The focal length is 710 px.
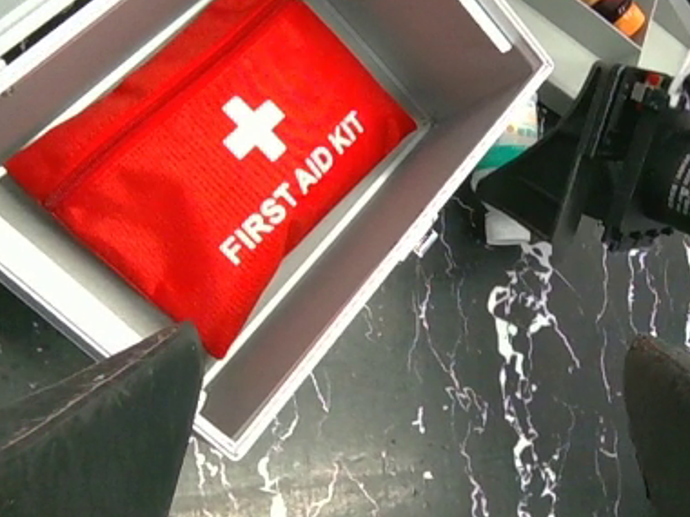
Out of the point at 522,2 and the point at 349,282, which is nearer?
the point at 349,282

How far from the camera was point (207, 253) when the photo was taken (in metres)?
0.361

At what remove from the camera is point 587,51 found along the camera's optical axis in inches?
20.74

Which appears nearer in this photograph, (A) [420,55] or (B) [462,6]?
(B) [462,6]

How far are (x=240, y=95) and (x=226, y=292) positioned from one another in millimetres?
102

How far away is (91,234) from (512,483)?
0.304m

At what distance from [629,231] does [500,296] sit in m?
0.118

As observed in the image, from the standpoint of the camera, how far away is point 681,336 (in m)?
0.542

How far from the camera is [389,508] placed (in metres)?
0.429

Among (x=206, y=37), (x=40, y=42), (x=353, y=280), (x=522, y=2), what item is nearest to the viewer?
(x=40, y=42)

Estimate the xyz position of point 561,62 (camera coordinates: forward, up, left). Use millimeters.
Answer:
(516, 146, -162)

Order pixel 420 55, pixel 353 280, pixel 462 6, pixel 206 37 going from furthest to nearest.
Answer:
pixel 420 55 > pixel 206 37 > pixel 462 6 > pixel 353 280

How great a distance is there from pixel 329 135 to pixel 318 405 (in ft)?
0.509

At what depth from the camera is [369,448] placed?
16.84 inches

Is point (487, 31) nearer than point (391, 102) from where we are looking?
Yes

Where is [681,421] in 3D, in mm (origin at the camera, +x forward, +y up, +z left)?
(110, -27, -55)

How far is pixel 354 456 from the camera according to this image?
42.4 cm

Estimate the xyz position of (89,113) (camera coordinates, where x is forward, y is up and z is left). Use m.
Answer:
(0.355, 0.070, 0.122)

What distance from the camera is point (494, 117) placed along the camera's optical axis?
1.163 feet

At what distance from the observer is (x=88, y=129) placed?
0.350m

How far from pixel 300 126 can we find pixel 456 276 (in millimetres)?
150

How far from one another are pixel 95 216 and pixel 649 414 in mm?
285

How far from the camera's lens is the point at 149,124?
35.4cm
